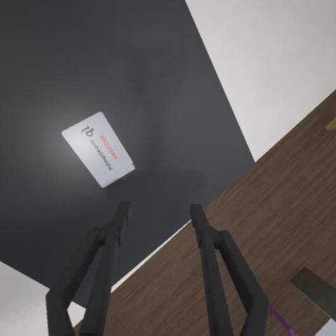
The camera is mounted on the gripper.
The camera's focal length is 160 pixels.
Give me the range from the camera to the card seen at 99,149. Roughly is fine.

roughly 21 cm

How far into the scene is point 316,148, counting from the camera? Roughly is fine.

roughly 159 cm

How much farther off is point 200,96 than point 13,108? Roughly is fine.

roughly 7 cm

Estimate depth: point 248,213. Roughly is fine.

roughly 151 cm

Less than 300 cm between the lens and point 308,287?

yes

